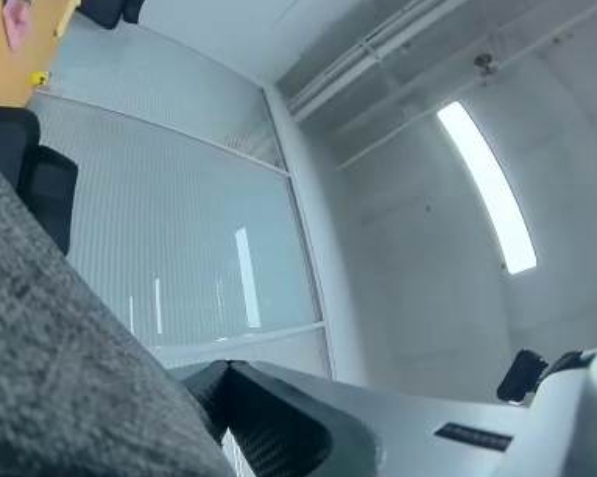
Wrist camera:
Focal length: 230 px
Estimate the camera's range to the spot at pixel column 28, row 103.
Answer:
0.46 m
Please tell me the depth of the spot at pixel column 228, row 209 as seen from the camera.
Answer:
1.17 m
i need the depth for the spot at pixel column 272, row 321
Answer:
1.16 m
